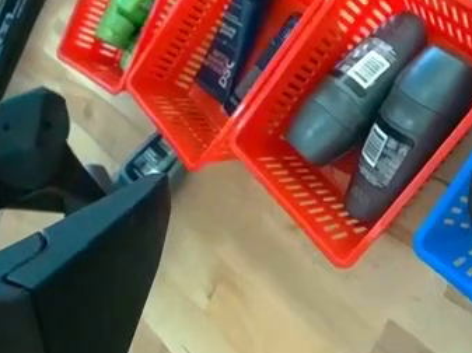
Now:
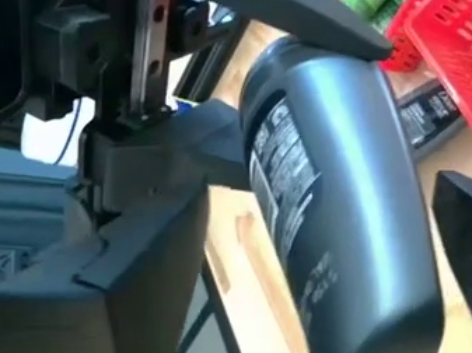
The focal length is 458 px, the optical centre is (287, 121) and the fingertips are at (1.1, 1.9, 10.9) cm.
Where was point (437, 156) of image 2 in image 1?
[189, 184]
